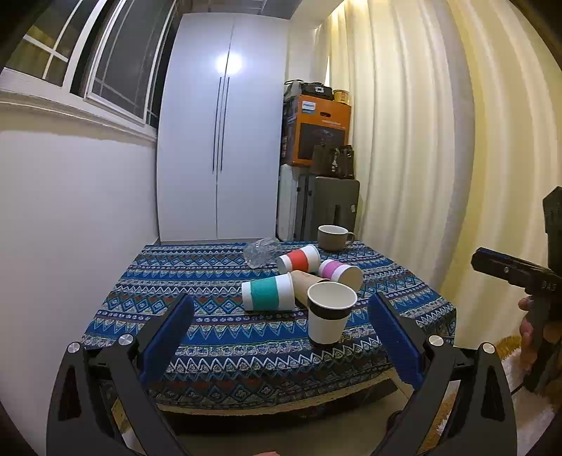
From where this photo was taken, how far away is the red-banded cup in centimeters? 50.3 cm
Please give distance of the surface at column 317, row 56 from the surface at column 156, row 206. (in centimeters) 203.7 cm
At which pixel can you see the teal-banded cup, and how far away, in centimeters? column 268, row 296, 36.3 cm
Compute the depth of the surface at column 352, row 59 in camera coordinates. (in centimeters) 124.9 cm
